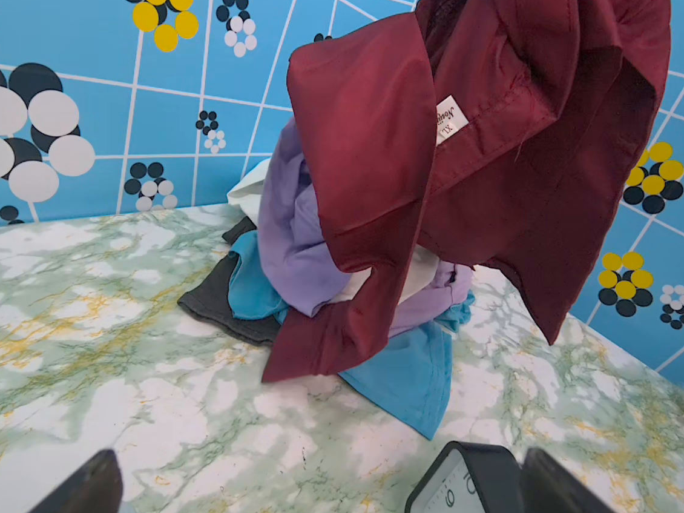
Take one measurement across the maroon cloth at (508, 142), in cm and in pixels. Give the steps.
Actual size ~ 21.5 cm
Endpoints: (298, 126), (639, 153)
Size in pixels = sqrt((639 - 298)**2 + (153 - 126)**2) = 342 px
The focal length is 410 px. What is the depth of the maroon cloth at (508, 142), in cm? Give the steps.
Depth = focal length * actual size / size in pixels = 410 * 21.5 / 342 = 25.8 cm
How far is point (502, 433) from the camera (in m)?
0.434
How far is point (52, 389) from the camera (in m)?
0.352
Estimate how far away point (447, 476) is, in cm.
29.0
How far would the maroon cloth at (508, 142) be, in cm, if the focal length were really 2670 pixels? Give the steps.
Depth = focal length * actual size / size in pixels = 2670 * 21.5 / 342 = 167.9 cm
